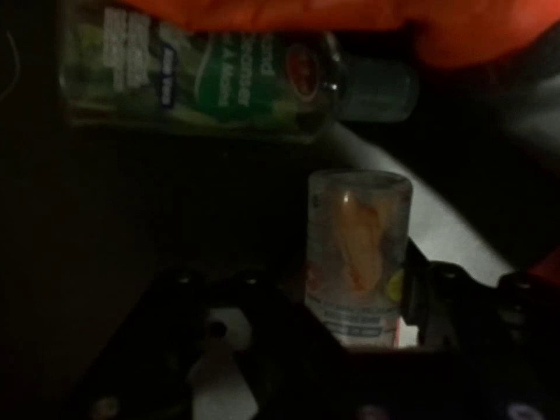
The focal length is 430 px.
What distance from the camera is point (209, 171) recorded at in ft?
0.517

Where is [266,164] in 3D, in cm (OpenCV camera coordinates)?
(-0.5, -1.7, 16.3)

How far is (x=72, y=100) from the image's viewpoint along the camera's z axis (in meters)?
0.118

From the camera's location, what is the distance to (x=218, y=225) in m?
0.163

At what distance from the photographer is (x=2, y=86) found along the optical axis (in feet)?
0.433

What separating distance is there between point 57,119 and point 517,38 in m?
0.132

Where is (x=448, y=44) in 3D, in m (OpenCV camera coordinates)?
(0.038, -0.037, 0.097)

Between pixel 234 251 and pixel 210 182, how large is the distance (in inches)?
1.13

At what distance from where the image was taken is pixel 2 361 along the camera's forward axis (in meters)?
0.148

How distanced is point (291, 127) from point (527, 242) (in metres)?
0.136

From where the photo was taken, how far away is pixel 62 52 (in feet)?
0.377

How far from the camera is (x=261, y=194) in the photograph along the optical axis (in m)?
0.165

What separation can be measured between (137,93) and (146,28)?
0.018 metres

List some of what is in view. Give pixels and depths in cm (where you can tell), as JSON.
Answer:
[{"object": "small clear bottle", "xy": [360, 260]}, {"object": "green-labelled bottle", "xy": [220, 81], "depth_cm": 12.6}]

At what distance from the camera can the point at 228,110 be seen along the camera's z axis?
5.14 inches

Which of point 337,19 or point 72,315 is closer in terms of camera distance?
point 337,19

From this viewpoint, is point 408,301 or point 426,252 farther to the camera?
point 426,252
